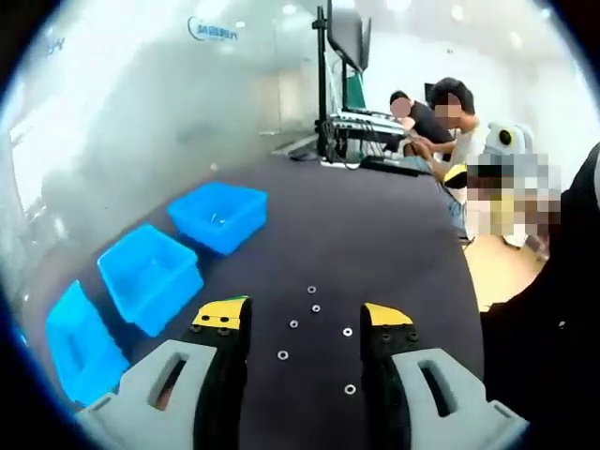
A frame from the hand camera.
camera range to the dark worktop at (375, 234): 30.4 cm
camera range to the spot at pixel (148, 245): 24.4 cm
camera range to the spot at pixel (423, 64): 232.7 cm
